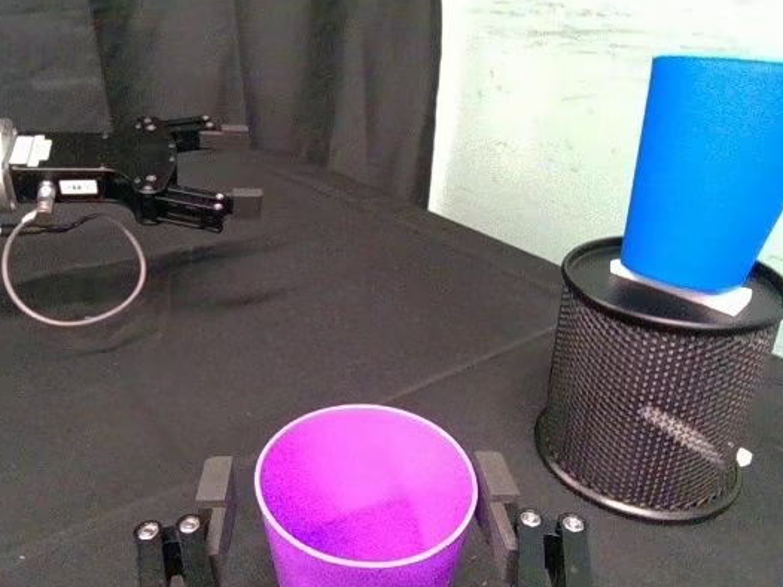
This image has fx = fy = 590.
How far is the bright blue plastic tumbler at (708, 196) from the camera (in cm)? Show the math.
Actual size ≈ 8.2 cm
Endpoints: (693, 290), (732, 59)
Size in the image = √((732 − 693)² + (290 − 59)²) = 234 px
Depth = focal length × actual size / size in the image = 590 × 8.2 / 234 = 20.7 cm
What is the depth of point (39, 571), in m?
0.235
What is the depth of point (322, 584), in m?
0.140
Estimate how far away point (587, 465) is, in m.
0.261
